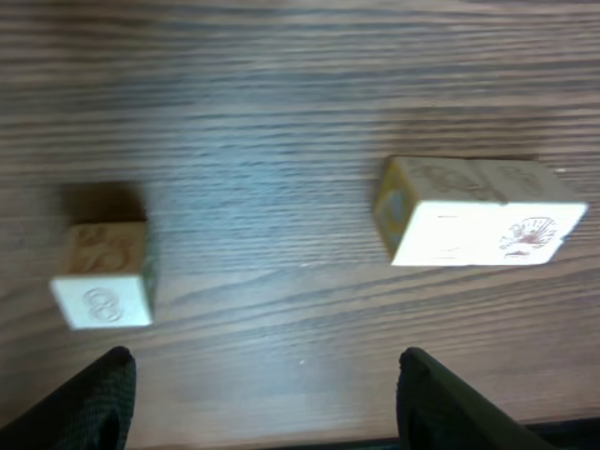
1. How far ahead along the tool axis is the pale block @ (104, 283) from the TCP?
[A] 0.158 m
[B] 0.282 m
[C] 0.089 m
[D] 0.050 m
[D] 0.050 m
2. can u tell if the pale block @ (104, 283) is left or right of gripper
[A] right
[B] left
[B] left
